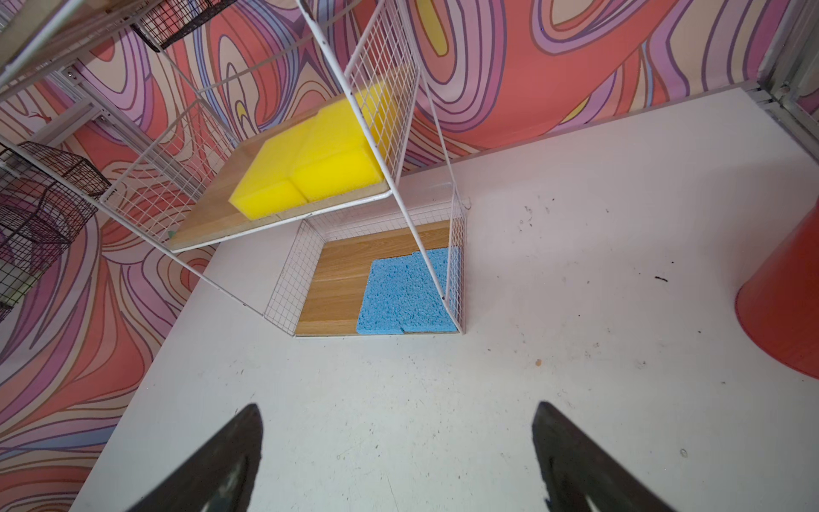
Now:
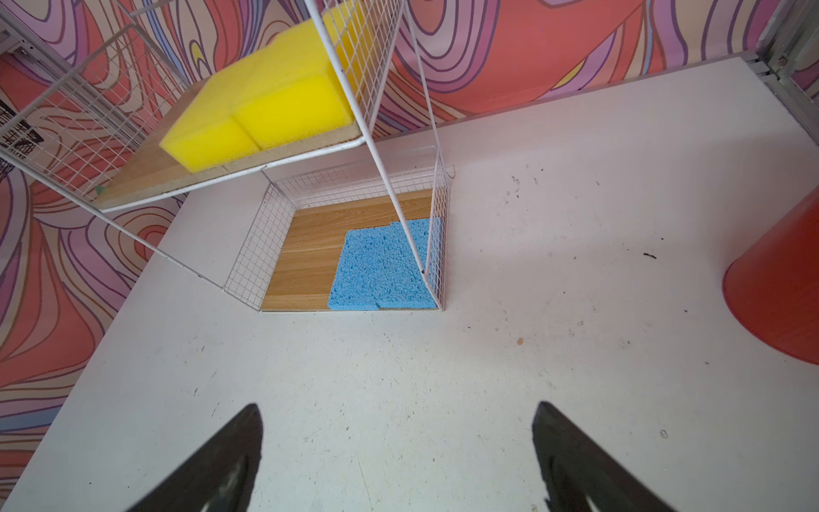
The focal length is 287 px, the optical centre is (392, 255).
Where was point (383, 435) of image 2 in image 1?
[410, 453]
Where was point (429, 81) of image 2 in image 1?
[443, 122]
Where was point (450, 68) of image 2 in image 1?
[463, 110]
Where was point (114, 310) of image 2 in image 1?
[162, 337]
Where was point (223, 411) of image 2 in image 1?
hidden
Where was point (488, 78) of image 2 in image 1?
[498, 117]
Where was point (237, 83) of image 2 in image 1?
[290, 151]
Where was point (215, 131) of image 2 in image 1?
[274, 190]
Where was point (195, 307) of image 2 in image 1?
[235, 333]
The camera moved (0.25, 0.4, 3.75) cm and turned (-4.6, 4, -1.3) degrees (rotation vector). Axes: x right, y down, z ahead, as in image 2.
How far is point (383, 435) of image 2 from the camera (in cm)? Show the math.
Match in image 1: (410, 453)
Lens distortion: small, but non-square pixels can throw off triangulation
Depth by eye ≈ 31.7 cm
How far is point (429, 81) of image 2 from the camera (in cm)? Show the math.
Match in image 1: (443, 122)
Lens distortion: small, but non-square pixels can throw off triangulation
Depth by eye ≈ 52.3 cm
